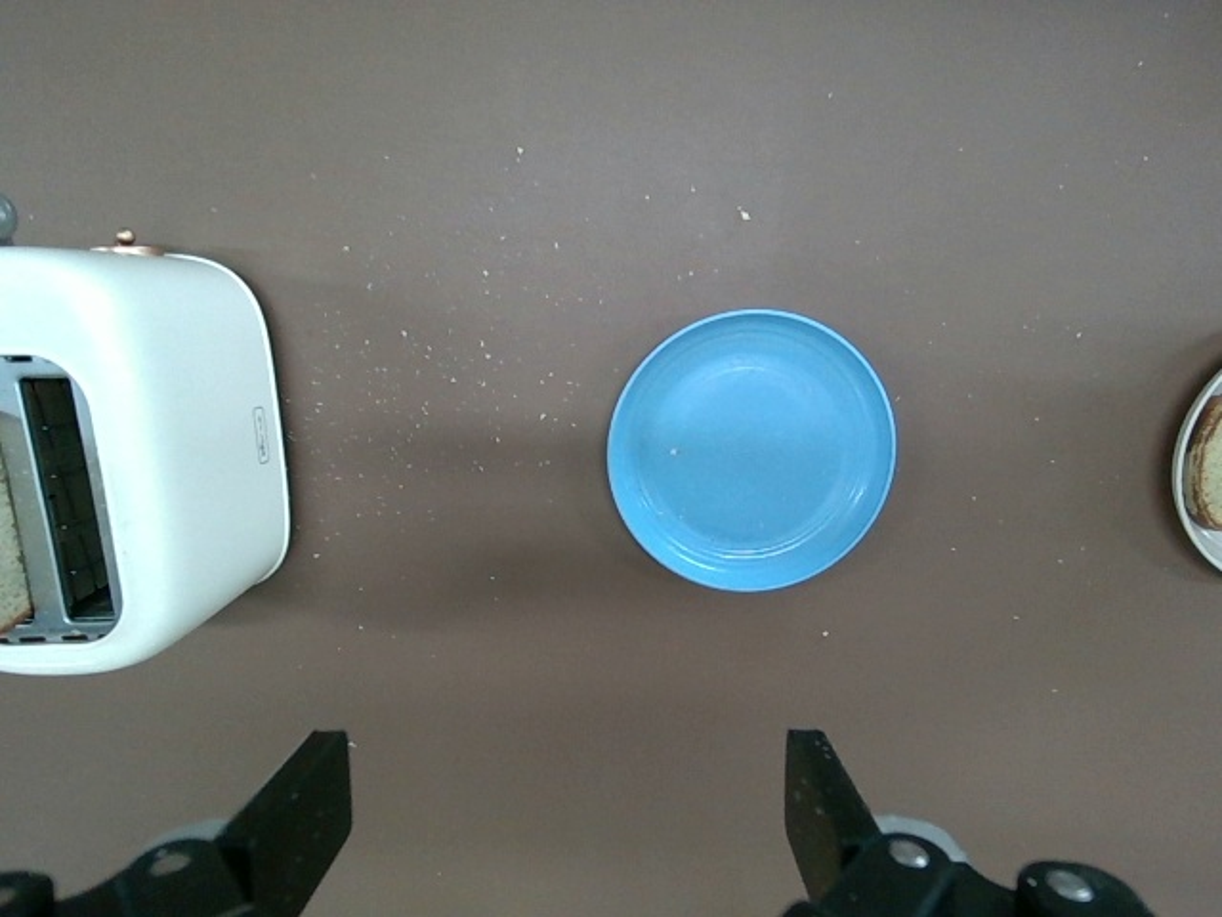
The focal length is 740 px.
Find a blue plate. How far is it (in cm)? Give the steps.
Position in the image: (753, 451)
Endpoints: (606, 450), (896, 450)
Size in pixels = 896 - 606 = 290 px
True size ≈ 20.0 cm
Depth = focal length * true size / size in pixels = 740 * 20.0 / 290 = 51.0 cm
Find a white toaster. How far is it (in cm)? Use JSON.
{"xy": [172, 480], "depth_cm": 38.7}
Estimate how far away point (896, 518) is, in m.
0.544
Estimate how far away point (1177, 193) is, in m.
0.494
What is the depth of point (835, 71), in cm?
47.7
